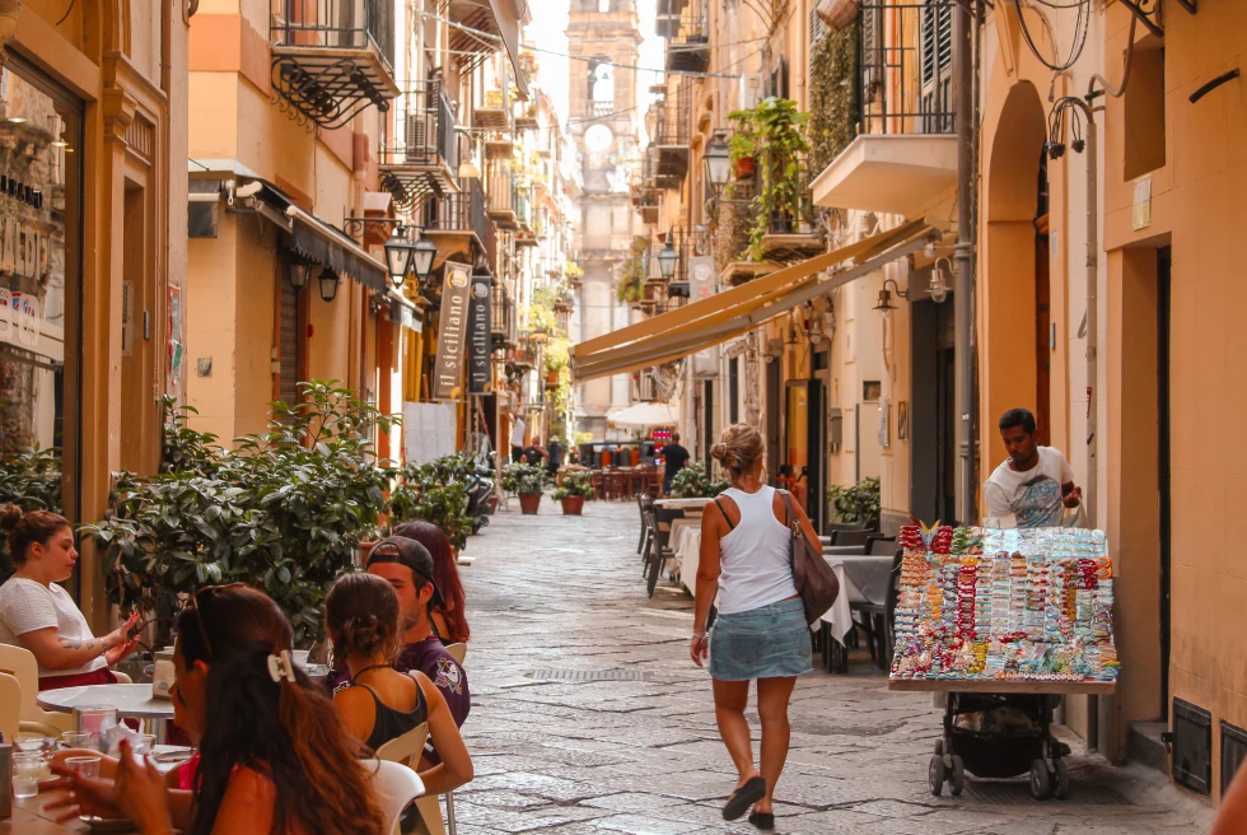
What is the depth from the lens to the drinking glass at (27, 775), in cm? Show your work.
Edge pixels: (29, 751), (29, 798)
Real span across the view: about 10.7 cm
Span in pixels = 798 - 751 = 47 px
Focal length: about 1630 px
Distance = focal length * real span / span in pixels = 1630 * 10.7 / 47 = 371.1 cm
